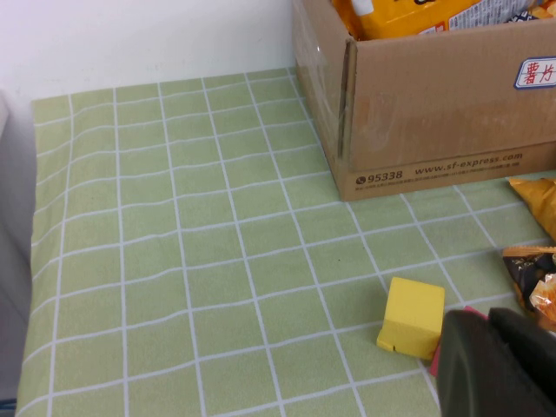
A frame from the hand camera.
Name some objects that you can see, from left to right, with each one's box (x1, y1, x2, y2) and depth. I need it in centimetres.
1. cardboard box: [294, 0, 556, 201], 40.4 cm
2. yellow block: [377, 277, 445, 360], 35.5 cm
3. brown snack bag: [503, 247, 556, 331], 39.1 cm

